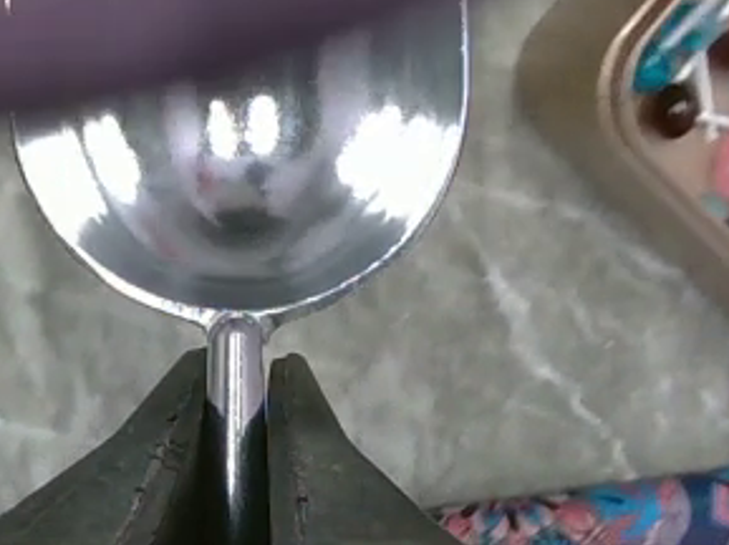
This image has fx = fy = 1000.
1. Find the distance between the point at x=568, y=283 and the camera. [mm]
From the lens, the point at x=568, y=283 is about 304 mm away.
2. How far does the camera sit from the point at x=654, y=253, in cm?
The point at x=654, y=253 lies at roughly 30.8 cm from the camera.
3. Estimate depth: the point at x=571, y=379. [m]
From where the picture was taken, the point at x=571, y=379 is about 0.311 m away.
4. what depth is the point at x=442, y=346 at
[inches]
The point at x=442, y=346 sits 11.8 in from the camera.
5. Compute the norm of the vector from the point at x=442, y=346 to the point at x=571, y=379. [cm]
distance from the point at x=442, y=346 to the point at x=571, y=379 is roughly 4.3 cm
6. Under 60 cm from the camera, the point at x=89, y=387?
Yes
